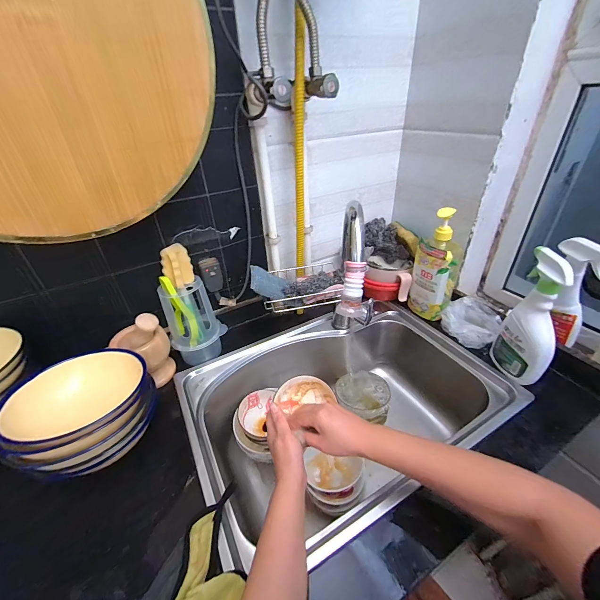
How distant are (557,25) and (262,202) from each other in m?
0.60

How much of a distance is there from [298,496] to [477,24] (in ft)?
2.80

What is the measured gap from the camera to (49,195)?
0.38 meters

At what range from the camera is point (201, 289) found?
611mm

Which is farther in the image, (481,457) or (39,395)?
(39,395)

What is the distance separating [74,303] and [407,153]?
0.83 metres

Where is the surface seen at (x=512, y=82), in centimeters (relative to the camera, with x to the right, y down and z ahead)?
(37.8, -38.7, 52.7)

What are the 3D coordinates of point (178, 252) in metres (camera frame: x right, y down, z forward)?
(-0.236, -0.093, 0.574)

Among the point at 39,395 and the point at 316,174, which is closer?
the point at 39,395

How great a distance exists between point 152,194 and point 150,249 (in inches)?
6.87

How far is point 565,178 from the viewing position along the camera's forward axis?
1.11 meters

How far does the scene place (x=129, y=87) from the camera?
0.39m

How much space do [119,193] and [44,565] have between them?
0.83 m

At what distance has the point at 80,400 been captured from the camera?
49.1cm

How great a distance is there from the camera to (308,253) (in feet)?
2.50

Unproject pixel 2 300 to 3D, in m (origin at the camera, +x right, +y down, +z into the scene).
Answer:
(-0.507, 0.001, 0.505)

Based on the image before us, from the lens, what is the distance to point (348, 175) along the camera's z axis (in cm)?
75.7

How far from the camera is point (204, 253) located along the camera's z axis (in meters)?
0.65

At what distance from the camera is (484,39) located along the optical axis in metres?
0.54

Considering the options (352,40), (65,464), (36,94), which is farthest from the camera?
(352,40)

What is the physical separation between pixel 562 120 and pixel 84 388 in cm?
99.4

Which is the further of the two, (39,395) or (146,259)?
(146,259)

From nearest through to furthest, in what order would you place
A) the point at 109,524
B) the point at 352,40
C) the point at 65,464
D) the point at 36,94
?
the point at 36,94
the point at 65,464
the point at 352,40
the point at 109,524
